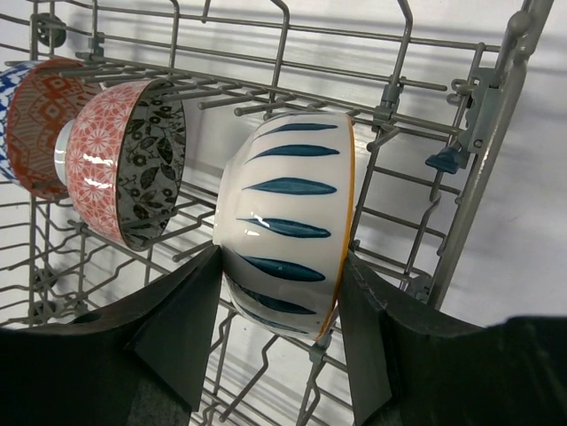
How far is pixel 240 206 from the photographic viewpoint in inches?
5.37

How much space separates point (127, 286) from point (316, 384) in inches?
9.73

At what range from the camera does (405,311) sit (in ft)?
0.26

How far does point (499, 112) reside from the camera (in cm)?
9.9

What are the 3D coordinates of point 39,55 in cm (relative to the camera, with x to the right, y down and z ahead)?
(-31.1, -19.3, 42.7)

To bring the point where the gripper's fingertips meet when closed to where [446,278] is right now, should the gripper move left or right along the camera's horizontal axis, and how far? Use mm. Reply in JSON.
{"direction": "right", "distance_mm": 55}

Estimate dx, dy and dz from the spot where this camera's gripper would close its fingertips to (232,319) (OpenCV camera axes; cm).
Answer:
(-5.4, 9.2, 20.8)

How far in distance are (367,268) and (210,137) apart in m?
0.27

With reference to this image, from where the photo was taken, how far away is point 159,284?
0.10m

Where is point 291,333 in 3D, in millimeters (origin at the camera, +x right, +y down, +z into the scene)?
(0, 52, 149)

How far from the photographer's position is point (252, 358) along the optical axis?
0.35 m

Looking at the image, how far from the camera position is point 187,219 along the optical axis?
0.36 meters

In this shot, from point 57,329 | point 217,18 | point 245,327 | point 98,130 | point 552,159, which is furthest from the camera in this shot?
point 245,327

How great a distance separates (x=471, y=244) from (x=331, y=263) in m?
0.17

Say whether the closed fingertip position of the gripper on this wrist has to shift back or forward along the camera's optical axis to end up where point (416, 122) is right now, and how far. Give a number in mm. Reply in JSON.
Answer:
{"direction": "forward", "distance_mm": 84}

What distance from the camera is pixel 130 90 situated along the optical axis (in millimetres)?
215

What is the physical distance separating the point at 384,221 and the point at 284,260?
6.75 inches

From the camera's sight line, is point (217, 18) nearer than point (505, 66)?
No

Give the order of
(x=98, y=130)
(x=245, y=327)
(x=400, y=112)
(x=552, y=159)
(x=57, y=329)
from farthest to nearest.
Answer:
(x=245, y=327), (x=400, y=112), (x=552, y=159), (x=98, y=130), (x=57, y=329)

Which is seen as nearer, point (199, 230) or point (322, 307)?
point (322, 307)

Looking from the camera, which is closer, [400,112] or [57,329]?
[57,329]

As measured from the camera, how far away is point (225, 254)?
0.14 m

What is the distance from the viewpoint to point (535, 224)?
23.5 cm

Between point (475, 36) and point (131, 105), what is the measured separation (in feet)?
0.75

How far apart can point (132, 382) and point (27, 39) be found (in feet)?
1.88

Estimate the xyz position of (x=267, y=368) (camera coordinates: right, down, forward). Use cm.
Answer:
(-2.2, 15.4, 34.0)

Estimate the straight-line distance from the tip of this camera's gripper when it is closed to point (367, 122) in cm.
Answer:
13.3
